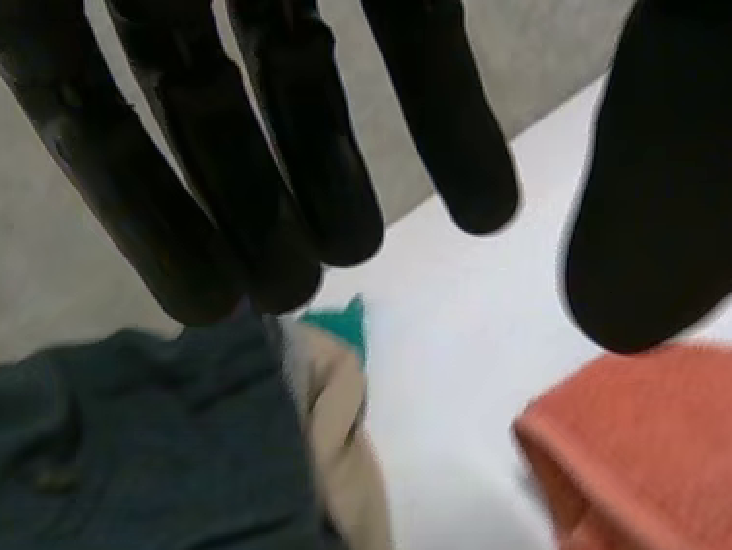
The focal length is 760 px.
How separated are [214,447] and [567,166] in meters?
0.378

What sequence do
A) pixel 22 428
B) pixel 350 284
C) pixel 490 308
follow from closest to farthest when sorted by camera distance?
pixel 22 428, pixel 490 308, pixel 350 284

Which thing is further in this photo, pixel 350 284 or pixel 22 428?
pixel 350 284

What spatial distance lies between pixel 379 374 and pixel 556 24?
17.95 inches

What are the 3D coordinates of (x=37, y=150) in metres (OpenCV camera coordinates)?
(-0.285, -0.107, 0.678)

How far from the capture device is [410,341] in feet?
1.620

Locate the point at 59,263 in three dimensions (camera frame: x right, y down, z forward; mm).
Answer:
(-282, -10, 711)

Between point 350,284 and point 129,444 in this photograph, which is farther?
point 350,284

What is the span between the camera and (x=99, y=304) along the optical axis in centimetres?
73.2

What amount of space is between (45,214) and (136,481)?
0.435 meters

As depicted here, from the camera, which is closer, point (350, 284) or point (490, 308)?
point (490, 308)

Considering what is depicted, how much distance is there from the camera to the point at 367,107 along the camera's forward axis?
28.78 inches

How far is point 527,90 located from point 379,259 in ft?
0.857

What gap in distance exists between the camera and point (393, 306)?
1.817 feet

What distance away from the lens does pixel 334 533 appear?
241 millimetres

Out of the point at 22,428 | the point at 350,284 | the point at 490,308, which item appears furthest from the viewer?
the point at 350,284

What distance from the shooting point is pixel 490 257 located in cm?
53.3

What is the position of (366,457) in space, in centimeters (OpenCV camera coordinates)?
(0.0, 9.5, 39.1)

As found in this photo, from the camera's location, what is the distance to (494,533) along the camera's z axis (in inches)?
12.23

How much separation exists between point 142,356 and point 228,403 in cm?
7.4

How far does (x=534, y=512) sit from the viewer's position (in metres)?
0.310

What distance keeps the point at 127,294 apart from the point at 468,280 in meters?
0.367

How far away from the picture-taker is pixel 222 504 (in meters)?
0.284
